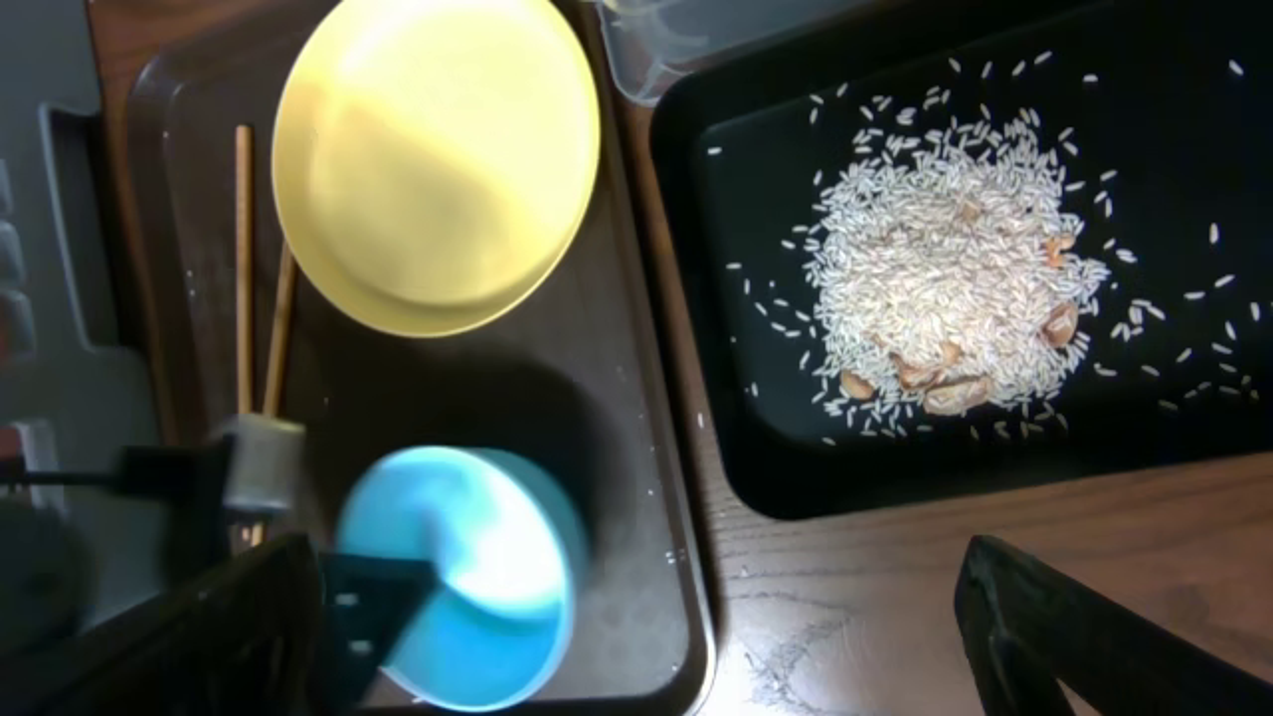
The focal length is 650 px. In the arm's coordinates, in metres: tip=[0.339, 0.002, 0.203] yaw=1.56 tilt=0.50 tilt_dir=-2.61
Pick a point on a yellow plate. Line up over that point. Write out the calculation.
Yellow plate: pixel (440, 122)
Where the gripper would land: (756, 429)
Offset right in the image ≈ -0.163 m
Offset up in the image ≈ 0.154 m
Image right, in the arm's axes = (cos(yaw), sin(yaw)) = (cos(1.56), sin(1.56)) = (0.011, 1.000)
Image up, in the arm's axes = (-sin(yaw), cos(yaw)) = (-1.000, 0.011)
Move = offset right × image right + offset up × image up = -0.163 × (0.011, 1.000) + 0.154 × (-1.000, 0.011) = (-0.156, -0.161) m
Goal = tip + move = (0.339, 0.002) + (-0.156, -0.161) = (0.183, -0.159) m
Length of the move = √((-0.156)² + (-0.161)²) = 0.224 m
Lined up already (within 0.02 m)? 0.224 ≥ 0.02, so no
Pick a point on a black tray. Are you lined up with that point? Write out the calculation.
Black tray: pixel (1168, 122)
Where the gripper would land: (756, 429)
Offset right in the image ≈ 0.158 m
Offset up in the image ≈ 0.126 m
Image right, in the arm's axes = (cos(yaw), sin(yaw)) = (cos(1.56), sin(1.56)) = (0.011, 1.000)
Image up, in the arm's axes = (-sin(yaw), cos(yaw)) = (-1.000, 0.011)
Move = offset right × image right + offset up × image up = 0.158 × (0.011, 1.000) + 0.126 × (-1.000, 0.011) = (-0.124, 0.159) m
Goal = tip + move = (0.339, 0.002) + (-0.124, 0.159) = (0.215, 0.161) m
Length of the move = √((-0.124)² + 0.159²) = 0.202 m
Lined up (within 0.02 m)? 0.202 ≥ 0.02, so no
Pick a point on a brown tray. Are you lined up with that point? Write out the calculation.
Brown tray: pixel (542, 386)
Where the gripper would land: (756, 429)
Offset right in the image ≈ -0.107 m
Offset up in the image ≈ 0.018 m
Image right, in the arm's axes = (cos(yaw), sin(yaw)) = (cos(1.56), sin(1.56)) = (0.011, 1.000)
Image up, in the arm's axes = (-sin(yaw), cos(yaw)) = (-1.000, 0.011)
Move = offset right × image right + offset up × image up = -0.107 × (0.011, 1.000) + 0.018 × (-1.000, 0.011) = (-0.019, -0.107) m
Goal = tip + move = (0.339, 0.002) + (-0.019, -0.107) = (0.320, -0.105) m
Length of the move = √((-0.019)² + (-0.107)²) = 0.109 m
Lined up (within 0.02 m)? 0.109 ≥ 0.02, so no
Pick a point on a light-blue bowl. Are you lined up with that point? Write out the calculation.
Light-blue bowl: pixel (458, 508)
Where the gripper would land: (756, 429)
Offset right in the image ≈ -0.144 m
Offset up in the image ≈ -0.043 m
Image right, in the arm's axes = (cos(yaw), sin(yaw)) = (cos(1.56), sin(1.56)) = (0.011, 1.000)
Image up, in the arm's axes = (-sin(yaw), cos(yaw)) = (-1.000, 0.011)
Move = offset right × image right + offset up × image up = -0.144 × (0.011, 1.000) + (-0.043) × (-1.000, 0.011) = (0.041, -0.144) m
Goal = tip + move = (0.339, 0.002) + (0.041, -0.144) = (0.380, -0.142) m
Length of the move = √(0.041² + (-0.144)²) = 0.150 m
Lined up (within 0.02 m)? 0.150 ≥ 0.02, so no
